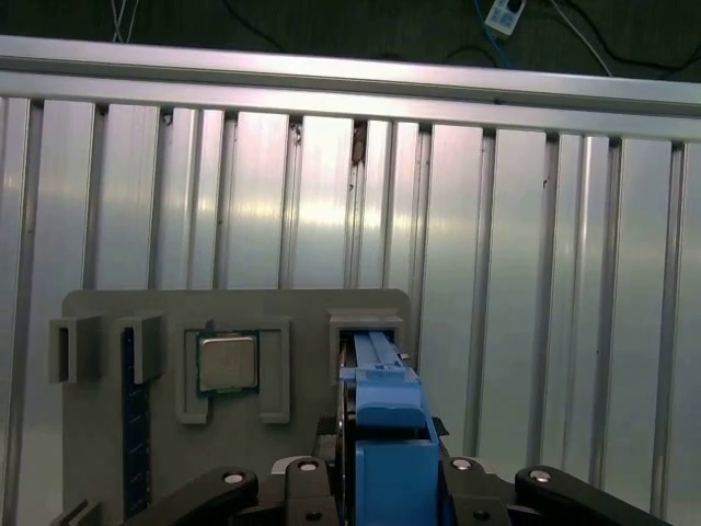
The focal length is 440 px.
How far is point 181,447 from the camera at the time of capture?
256 mm

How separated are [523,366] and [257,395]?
6.42 inches

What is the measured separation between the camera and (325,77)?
268 millimetres

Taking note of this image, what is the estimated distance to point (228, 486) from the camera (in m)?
0.10

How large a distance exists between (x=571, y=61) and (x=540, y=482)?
1284 millimetres

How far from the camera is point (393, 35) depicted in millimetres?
1101

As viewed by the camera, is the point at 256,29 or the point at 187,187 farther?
the point at 256,29

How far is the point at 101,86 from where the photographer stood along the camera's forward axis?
0.873 feet

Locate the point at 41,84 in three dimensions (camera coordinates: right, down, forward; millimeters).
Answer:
(-189, -113, 265)

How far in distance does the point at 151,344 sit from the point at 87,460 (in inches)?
3.33

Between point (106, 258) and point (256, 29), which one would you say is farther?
point (256, 29)

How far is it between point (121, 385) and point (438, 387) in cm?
18.2

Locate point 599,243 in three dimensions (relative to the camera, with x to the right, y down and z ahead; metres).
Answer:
(0.158, -0.015, 0.271)

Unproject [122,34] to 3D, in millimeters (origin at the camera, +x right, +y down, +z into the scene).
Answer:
(-580, -600, 1104)

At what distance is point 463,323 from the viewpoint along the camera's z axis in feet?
0.88

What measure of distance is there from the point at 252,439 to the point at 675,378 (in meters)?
0.27

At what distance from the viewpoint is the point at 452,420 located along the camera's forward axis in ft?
0.88

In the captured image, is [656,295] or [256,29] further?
[256,29]

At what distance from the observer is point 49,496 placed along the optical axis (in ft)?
0.86

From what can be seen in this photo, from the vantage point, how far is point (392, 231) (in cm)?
26.9

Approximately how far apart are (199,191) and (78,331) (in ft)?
0.34
